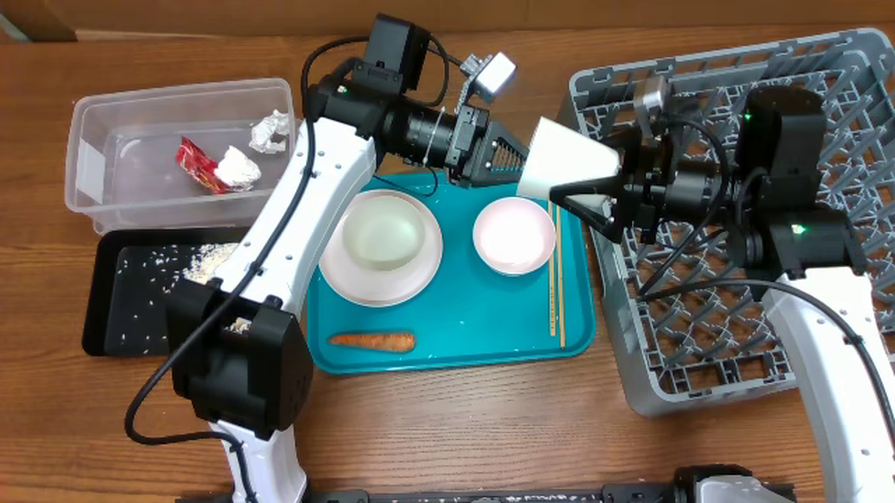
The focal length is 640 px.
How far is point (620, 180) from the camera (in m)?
0.57
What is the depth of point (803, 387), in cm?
47.5
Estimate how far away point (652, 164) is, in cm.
57.8
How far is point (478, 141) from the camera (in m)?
0.63
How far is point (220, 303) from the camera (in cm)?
48.5
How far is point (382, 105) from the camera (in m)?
0.56
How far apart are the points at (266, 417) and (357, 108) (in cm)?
26.6
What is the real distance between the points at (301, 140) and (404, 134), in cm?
11.8
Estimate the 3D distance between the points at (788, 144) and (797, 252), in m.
0.09
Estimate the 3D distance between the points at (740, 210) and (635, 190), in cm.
8.7
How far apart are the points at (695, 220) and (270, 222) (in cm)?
37.5
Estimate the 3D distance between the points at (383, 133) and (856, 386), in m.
0.41
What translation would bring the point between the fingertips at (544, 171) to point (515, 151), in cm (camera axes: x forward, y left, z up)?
0.5, 3.0, 2.1
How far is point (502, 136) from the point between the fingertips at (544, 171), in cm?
5.7
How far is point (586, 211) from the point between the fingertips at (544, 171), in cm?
7.4
